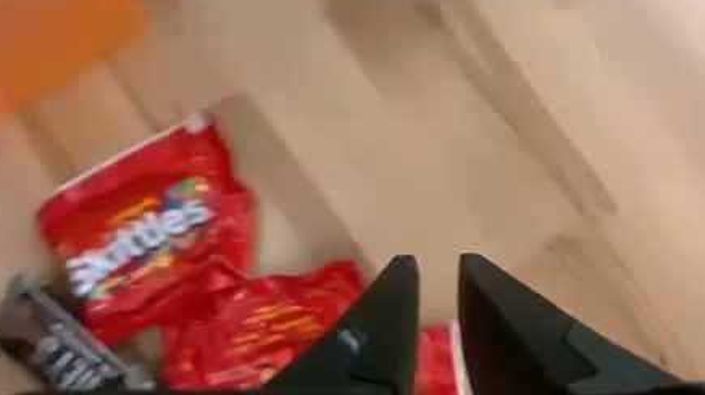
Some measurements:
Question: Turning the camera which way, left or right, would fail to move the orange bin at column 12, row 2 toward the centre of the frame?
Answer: right

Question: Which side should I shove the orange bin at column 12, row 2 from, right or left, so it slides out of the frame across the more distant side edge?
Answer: left

